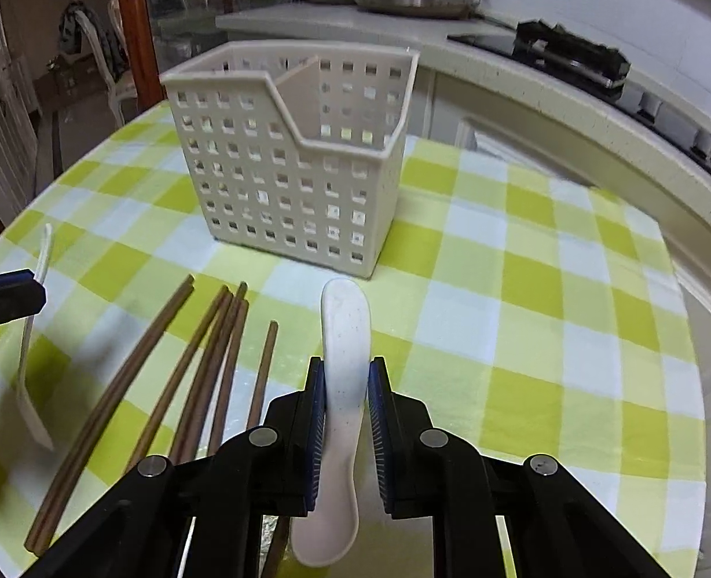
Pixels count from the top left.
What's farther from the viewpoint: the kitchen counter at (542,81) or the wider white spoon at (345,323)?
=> the kitchen counter
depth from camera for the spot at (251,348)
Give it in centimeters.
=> about 22.5 cm
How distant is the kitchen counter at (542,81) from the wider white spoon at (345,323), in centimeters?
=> about 45.5 cm
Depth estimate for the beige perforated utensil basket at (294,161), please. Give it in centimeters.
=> about 19.9 cm
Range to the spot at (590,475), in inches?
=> about 6.7 in
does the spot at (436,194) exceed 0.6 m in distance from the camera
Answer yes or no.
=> no
